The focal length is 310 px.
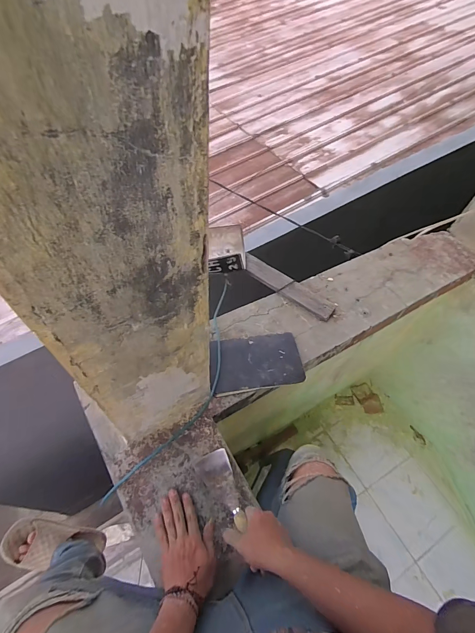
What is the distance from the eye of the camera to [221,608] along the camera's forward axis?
1.524 ft

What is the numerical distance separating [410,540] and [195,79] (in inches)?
73.89

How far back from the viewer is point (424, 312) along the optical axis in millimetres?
1321

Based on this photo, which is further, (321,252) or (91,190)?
(321,252)

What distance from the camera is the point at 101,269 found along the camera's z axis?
11.38 inches

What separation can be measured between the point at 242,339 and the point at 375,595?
1.655ft

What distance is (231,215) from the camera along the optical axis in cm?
237.6

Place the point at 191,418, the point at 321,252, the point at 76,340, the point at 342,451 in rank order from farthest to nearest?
the point at 321,252 > the point at 342,451 > the point at 191,418 > the point at 76,340

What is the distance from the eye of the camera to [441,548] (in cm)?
140.8

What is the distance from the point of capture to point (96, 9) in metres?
0.17

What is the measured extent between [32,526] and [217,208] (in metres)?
2.20

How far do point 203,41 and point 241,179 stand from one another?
258.3cm

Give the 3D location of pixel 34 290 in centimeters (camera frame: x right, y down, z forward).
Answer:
(-17.1, -2.2, 26.4)

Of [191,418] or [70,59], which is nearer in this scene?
[70,59]

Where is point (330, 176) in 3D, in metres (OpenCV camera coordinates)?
(0.748, -1.128, 2.527)

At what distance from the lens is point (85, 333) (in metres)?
0.34

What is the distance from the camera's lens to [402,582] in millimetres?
1342

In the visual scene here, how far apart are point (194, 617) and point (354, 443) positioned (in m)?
1.32

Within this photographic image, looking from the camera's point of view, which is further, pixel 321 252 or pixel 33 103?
pixel 321 252

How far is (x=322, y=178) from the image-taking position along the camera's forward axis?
253.2 cm

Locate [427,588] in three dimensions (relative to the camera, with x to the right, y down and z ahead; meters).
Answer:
(0.812, 1.163, 1.338)

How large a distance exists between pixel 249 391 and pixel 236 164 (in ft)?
8.00

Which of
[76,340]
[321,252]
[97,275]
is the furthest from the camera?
[321,252]
